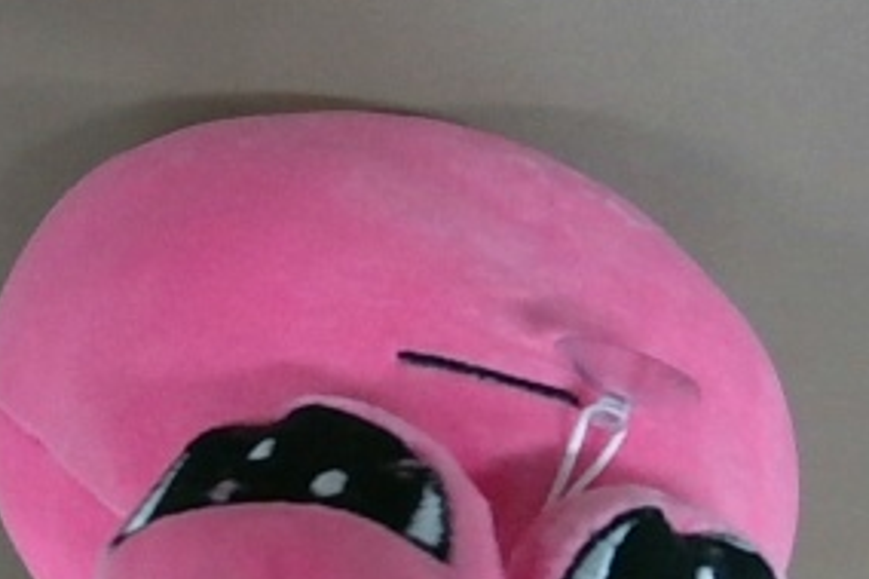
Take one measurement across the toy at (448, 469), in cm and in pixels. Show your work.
Actual span: about 16.1 cm
Edge pixels: (4, 523), (791, 429)
Apparent span = sqrt((791 - 4)^2 + (523 - 429)^2) = 793 px
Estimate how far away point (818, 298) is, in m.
0.330
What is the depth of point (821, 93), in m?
0.311
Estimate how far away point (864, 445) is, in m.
0.345
